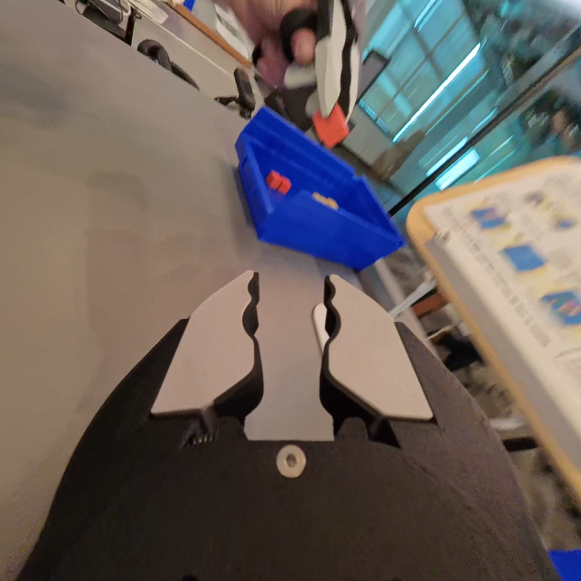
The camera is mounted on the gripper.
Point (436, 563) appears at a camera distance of 3.9 cm.
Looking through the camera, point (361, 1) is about 25.7 cm away.
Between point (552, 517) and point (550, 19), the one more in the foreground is point (552, 517).
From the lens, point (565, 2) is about 208.0 cm away.
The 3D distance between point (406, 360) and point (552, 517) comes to 375.4 cm.
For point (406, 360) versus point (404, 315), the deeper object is point (404, 315).
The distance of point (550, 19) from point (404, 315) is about 486.4 cm.
